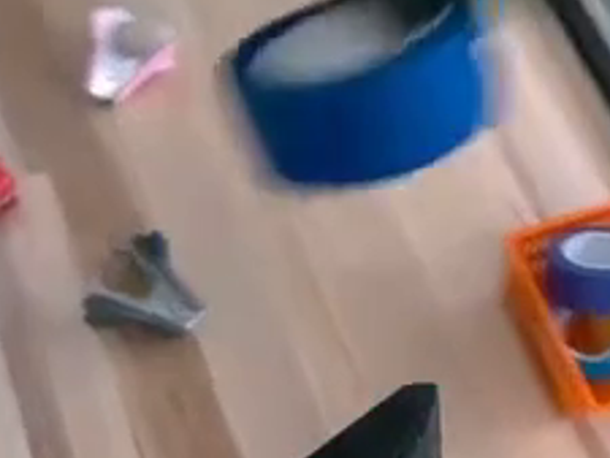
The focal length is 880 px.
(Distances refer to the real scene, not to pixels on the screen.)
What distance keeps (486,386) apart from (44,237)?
0.249 m

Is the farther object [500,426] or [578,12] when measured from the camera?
[578,12]

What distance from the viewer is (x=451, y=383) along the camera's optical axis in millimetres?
490

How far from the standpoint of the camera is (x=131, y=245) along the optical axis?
47.8cm

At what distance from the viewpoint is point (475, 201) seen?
0.553 meters

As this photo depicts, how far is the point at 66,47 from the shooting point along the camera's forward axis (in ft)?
1.843

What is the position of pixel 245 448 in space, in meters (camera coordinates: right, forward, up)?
(-0.028, 0.458, -0.111)

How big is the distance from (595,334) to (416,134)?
0.318m

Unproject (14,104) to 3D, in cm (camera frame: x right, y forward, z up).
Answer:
(-15.4, 53.7, 6.8)

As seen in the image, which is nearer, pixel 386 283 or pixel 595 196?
pixel 386 283

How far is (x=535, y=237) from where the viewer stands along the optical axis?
48.5cm

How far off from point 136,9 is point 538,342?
1.051 ft

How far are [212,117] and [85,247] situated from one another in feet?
0.362

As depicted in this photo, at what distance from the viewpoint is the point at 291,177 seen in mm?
207

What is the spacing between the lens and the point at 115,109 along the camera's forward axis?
54.5 centimetres

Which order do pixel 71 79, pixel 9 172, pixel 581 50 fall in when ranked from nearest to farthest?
1. pixel 9 172
2. pixel 71 79
3. pixel 581 50

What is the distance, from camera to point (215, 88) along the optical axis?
564 mm

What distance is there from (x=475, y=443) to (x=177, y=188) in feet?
0.723

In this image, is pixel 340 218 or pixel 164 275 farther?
pixel 340 218

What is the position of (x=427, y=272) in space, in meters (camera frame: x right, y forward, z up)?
(0.073, 0.522, -0.026)

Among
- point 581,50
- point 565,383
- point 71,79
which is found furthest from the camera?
point 581,50

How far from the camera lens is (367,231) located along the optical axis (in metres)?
0.530

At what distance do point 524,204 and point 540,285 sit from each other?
8.4 centimetres
